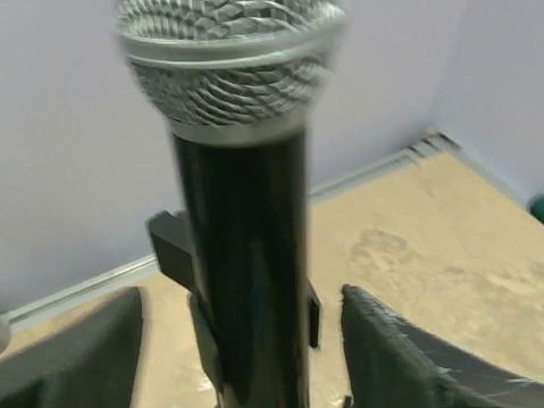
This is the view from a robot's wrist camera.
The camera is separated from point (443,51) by 27.5 inches.
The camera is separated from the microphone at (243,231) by 4.2 inches.
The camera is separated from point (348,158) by 28.7 inches.
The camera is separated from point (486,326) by 20.3 inches.
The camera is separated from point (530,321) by 20.4 inches.
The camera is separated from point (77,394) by 3.4 inches.
